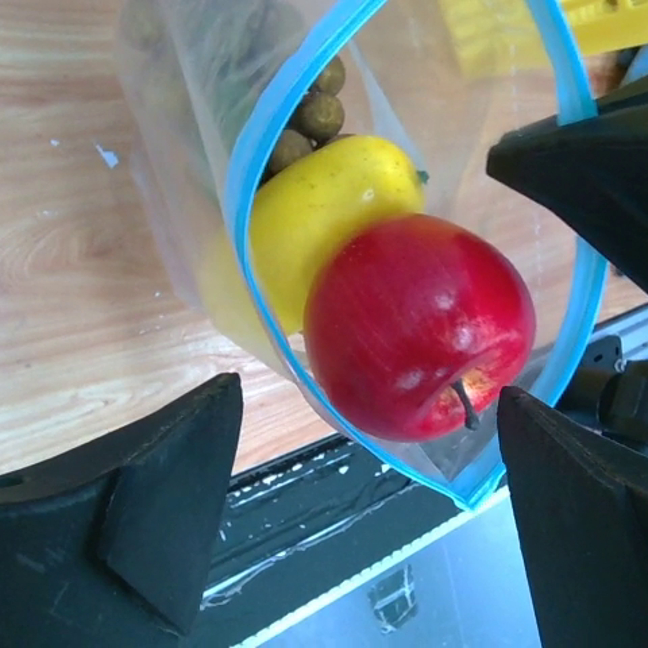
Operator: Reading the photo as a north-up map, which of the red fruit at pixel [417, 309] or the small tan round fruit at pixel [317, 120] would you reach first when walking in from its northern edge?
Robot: the small tan round fruit
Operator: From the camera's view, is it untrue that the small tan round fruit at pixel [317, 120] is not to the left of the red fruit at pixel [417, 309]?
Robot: yes
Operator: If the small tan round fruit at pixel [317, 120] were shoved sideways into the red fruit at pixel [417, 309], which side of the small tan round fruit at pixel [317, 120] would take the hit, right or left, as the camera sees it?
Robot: right
